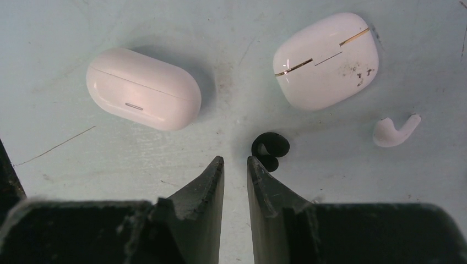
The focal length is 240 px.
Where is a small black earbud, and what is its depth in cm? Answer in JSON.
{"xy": [276, 145], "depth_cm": 15.2}
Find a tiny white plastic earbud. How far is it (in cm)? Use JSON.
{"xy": [390, 137], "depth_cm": 14.4}
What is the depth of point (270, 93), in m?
0.151
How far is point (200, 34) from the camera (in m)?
0.142
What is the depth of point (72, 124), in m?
0.164
